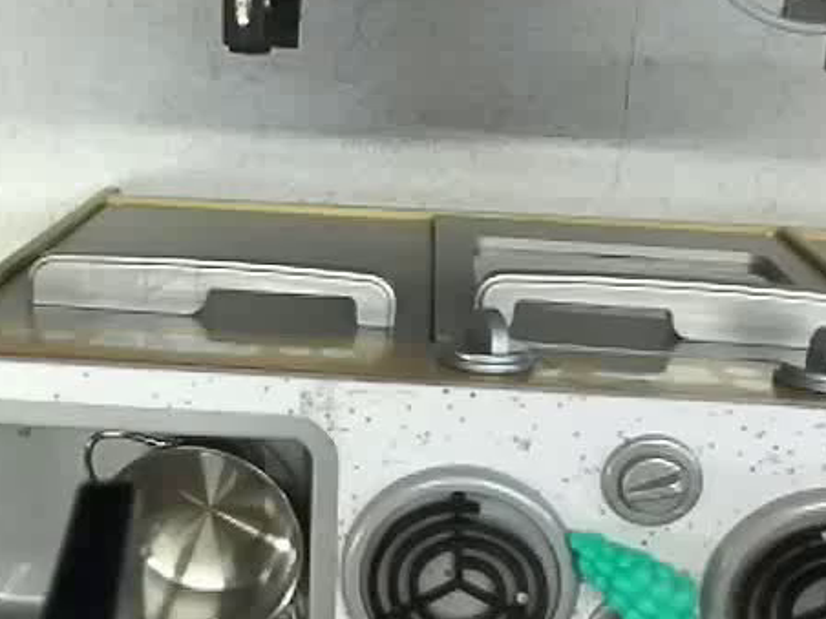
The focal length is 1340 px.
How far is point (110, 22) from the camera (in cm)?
125.6
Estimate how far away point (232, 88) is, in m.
1.27
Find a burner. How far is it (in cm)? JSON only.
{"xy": [454, 594], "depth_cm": 77.5}
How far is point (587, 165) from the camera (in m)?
1.26
